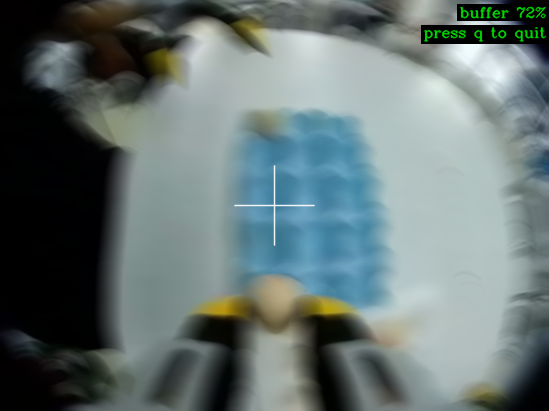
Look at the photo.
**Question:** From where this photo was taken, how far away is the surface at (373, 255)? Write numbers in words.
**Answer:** One hundred seventy millimetres.

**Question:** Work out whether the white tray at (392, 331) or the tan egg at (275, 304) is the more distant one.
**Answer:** The white tray.

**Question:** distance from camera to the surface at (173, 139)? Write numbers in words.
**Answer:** Two hundred thirty-nine millimetres.

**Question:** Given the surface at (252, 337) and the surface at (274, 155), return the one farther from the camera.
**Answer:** The surface at (274, 155).

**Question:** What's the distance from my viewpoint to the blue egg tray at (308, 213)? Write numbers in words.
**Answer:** One hundred seventy-seven millimetres.

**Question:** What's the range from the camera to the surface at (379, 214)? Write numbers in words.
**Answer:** One hundred seventy-six millimetres.

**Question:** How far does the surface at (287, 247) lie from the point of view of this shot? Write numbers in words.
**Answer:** One hundred sixty-eight millimetres.

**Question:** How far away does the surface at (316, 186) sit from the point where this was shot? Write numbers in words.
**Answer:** One hundred ninety-three millimetres.

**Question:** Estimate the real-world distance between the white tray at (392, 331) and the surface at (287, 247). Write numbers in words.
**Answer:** One hundred forty-two millimetres.

